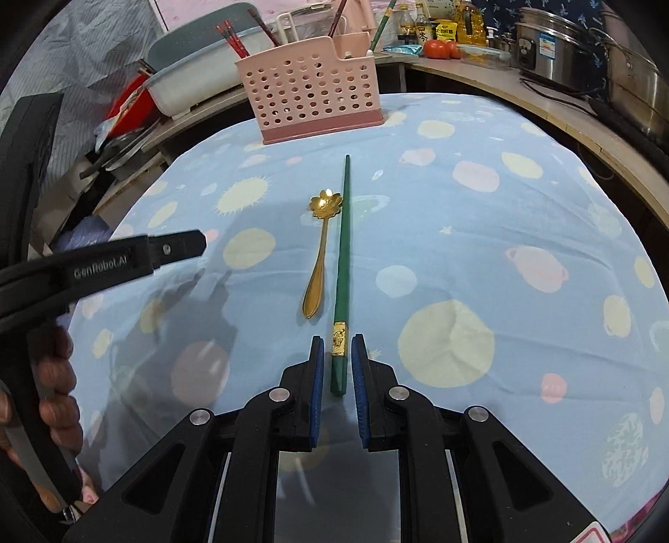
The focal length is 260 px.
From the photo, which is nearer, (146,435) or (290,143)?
(146,435)

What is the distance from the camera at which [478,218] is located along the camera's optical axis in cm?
17.6

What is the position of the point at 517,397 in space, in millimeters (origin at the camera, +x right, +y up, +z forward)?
(93, -60, 100)

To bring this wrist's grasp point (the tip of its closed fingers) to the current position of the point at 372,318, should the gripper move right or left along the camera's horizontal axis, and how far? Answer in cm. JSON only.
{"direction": "right", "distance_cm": 1.9}

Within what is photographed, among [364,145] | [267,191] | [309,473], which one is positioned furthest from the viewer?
[364,145]

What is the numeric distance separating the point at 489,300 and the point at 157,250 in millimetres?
197

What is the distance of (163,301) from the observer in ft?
0.625

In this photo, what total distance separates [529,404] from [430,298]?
0.087m

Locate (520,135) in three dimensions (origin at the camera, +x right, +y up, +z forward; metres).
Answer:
(0.263, 0.208, 0.256)

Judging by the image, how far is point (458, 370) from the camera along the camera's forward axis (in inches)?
4.62

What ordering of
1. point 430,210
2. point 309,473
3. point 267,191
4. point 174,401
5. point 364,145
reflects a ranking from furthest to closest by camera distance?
point 364,145 > point 267,191 > point 430,210 > point 174,401 > point 309,473

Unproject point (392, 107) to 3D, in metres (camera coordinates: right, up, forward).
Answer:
(0.094, 0.290, 0.357)

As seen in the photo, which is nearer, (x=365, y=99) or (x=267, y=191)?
(x=267, y=191)

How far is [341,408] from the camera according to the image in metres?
0.119

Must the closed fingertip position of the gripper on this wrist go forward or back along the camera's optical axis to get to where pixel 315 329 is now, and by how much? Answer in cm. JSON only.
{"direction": "forward", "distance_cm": 2.0}

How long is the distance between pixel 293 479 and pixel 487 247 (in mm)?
186

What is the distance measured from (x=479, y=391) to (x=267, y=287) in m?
0.147

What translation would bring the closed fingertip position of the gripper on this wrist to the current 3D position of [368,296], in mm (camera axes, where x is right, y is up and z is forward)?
(18, 27, 26)

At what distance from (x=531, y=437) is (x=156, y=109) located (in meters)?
1.117

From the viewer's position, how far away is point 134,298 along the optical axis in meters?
0.204

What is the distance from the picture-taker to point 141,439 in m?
0.118

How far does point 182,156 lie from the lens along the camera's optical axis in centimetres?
44.7

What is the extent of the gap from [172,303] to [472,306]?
0.224 m

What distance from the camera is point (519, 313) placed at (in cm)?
12.7

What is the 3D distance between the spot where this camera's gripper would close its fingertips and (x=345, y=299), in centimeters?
3.7

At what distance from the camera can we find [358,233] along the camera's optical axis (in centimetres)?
19.0
